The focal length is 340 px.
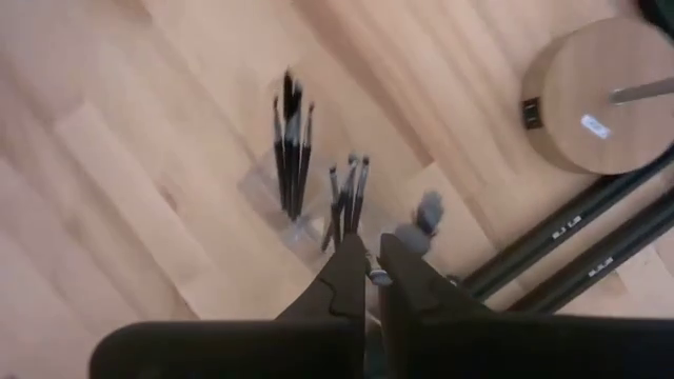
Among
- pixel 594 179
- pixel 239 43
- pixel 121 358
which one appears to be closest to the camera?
pixel 121 358

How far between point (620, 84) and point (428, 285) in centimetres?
35.6

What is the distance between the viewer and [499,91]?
334 millimetres

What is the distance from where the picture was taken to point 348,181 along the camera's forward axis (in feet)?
1.08

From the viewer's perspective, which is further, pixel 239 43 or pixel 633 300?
pixel 633 300

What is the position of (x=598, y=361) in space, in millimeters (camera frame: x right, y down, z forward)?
(28, 18, 36)

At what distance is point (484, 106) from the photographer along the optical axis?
1.096ft

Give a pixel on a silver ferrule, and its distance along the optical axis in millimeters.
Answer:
[373, 272], 87 millimeters

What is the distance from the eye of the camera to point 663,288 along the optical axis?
348 mm

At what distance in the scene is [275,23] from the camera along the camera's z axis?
31.6 cm

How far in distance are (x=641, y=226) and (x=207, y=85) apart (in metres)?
0.44

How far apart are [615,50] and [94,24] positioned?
18.52 inches

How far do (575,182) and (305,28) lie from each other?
30.8 cm

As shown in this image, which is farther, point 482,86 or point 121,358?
point 482,86

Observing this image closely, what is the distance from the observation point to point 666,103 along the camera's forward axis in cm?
31.1

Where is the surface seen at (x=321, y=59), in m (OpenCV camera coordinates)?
(-0.012, -0.124, 0.321)

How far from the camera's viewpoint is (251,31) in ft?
1.03

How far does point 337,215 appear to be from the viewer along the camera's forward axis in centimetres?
33.2
